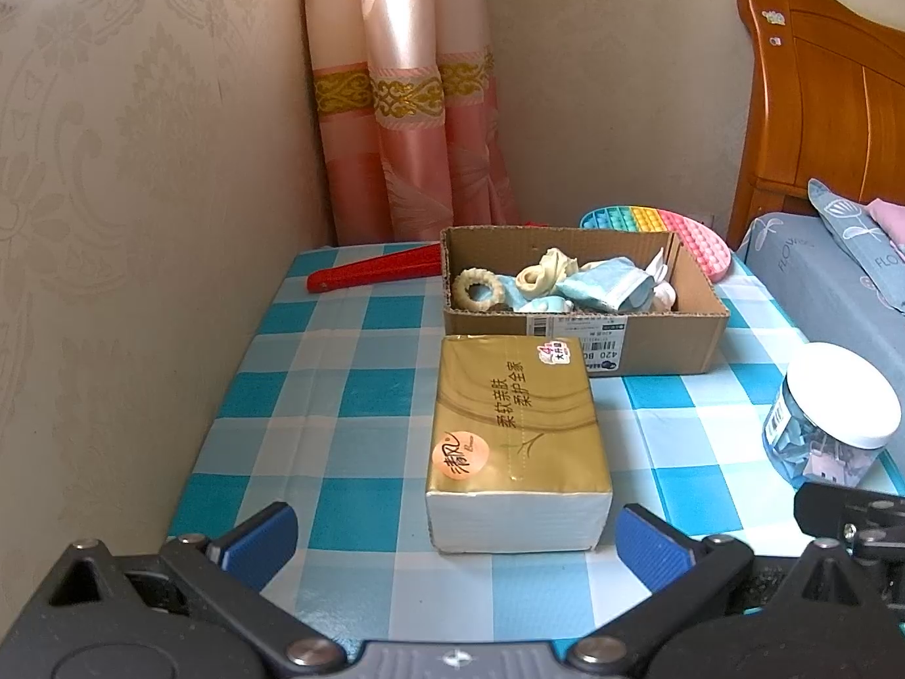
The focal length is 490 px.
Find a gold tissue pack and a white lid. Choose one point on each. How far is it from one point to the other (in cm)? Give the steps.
Gold tissue pack: pixel (518, 433), depth ≈ 25.8 cm
White lid: pixel (830, 413), depth ≈ 24.4 cm
Difference in the image plane ≈ 20.4 cm
Depth difference = 25.8 - 24.4 = 1.4 cm
Straight-line distance = √(difference in the image plane² + depth difference²) = √(20.4² + 1.4²) = 20.4 cm
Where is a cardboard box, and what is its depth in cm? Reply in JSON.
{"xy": [659, 338], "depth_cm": 34.9}
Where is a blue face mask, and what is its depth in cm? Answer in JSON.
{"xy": [601, 285], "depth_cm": 34.4}
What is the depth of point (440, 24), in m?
0.51
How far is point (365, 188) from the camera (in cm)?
64.8
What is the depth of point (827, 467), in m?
0.27
